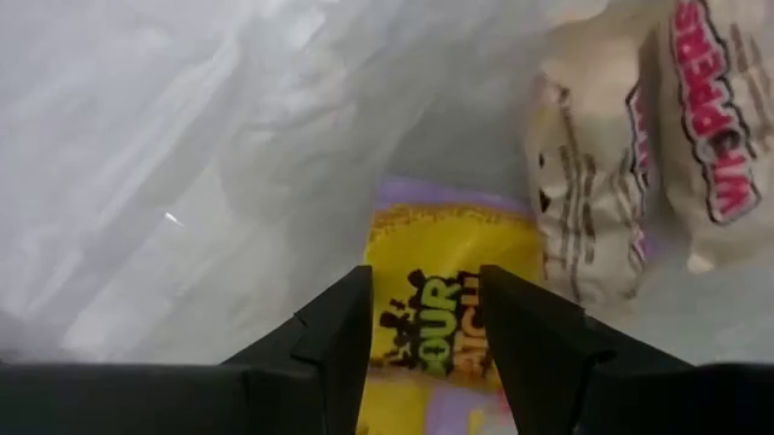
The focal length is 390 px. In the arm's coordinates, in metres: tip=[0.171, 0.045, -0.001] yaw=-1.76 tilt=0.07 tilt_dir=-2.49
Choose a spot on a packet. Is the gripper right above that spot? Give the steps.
Packet: pixel (448, 231)
Spot straight below the gripper: (426, 289)
Gap right in the picture ≈ 0.003 m
Gap up in the picture ≈ 0.019 m
Picture right, in the arm's axes = (cos(yaw), sin(yaw)) = (cos(-1.76), sin(-1.76)) = (-0.188, -0.982)
Picture up, in the arm's axes = (-sin(yaw), cos(yaw)) = (0.982, -0.188)
Move = gap right * picture right + gap up * picture up = 0.003 * (-0.188, -0.982) + 0.019 * (0.982, -0.188) = (0.018, -0.007) m
Target = tip + move = (0.171, 0.045) + (0.018, -0.007) = (0.189, 0.038) m
Length of the move = sqrt(0.018^2 + (-0.007)^2) = 0.019 m
Lined up (within 0.02 m)? 0.019 < 0.02, so yes
